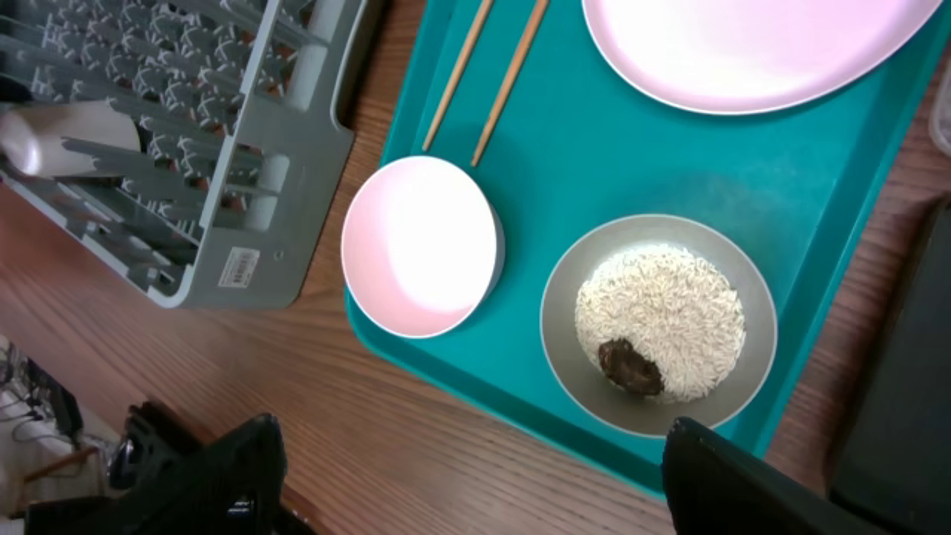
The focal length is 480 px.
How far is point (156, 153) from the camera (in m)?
0.48
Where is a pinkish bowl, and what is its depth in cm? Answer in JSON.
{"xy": [421, 245], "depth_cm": 35.8}
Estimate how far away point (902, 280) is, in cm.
24.8
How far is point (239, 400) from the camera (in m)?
0.46
